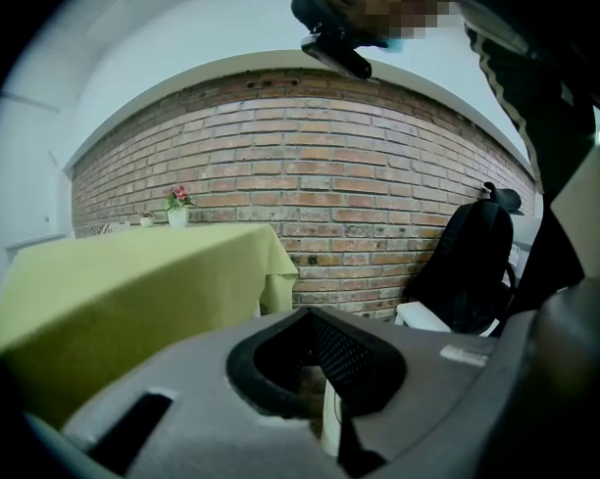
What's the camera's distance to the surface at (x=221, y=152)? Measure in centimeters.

Roughly 50.7 cm

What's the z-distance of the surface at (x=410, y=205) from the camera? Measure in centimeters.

Roughly 53.9 cm

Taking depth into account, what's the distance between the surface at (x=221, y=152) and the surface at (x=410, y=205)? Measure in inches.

Roughly 32.4 in

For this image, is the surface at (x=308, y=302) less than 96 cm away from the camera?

Yes

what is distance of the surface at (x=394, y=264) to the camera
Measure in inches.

Roughly 22.9 in

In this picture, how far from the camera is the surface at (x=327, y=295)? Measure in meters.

Roughly 0.606 m

